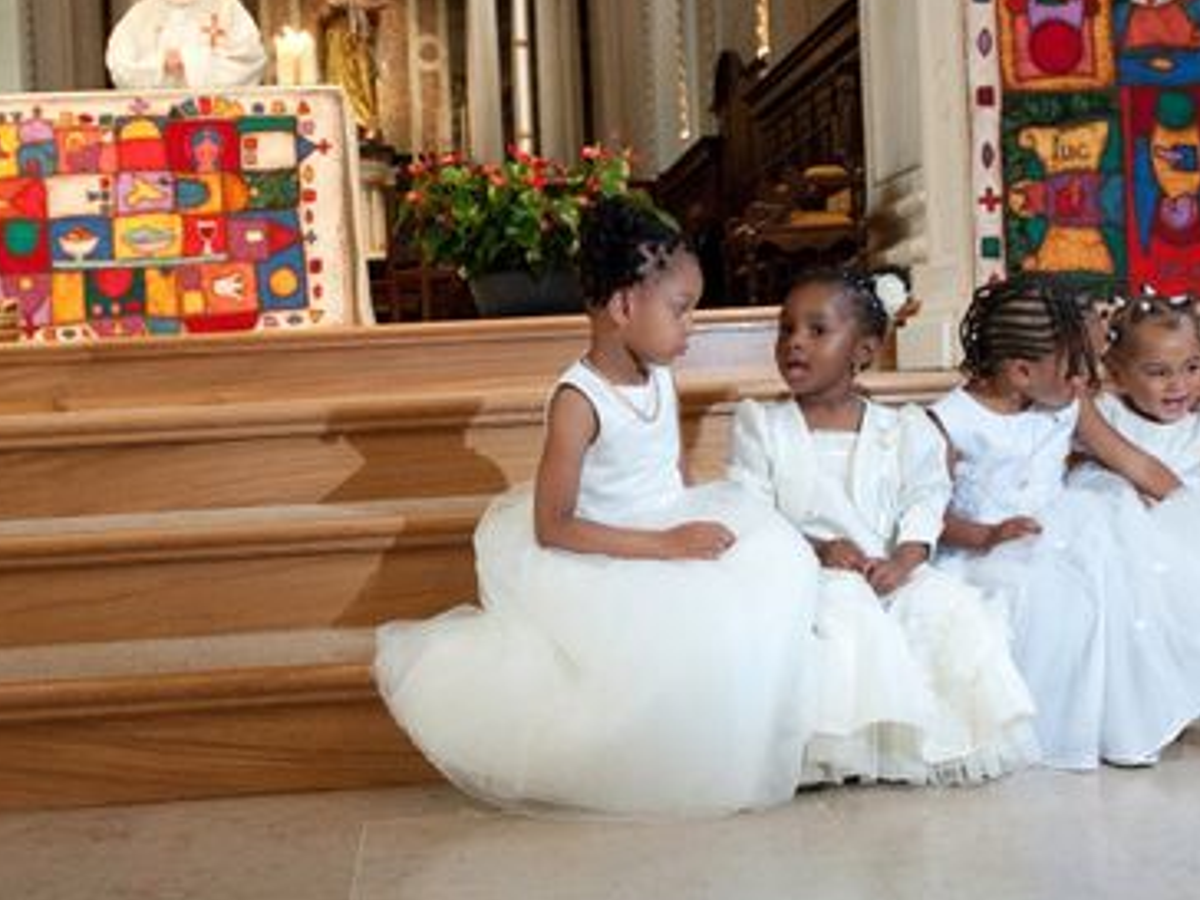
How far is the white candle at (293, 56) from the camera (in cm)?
741.4
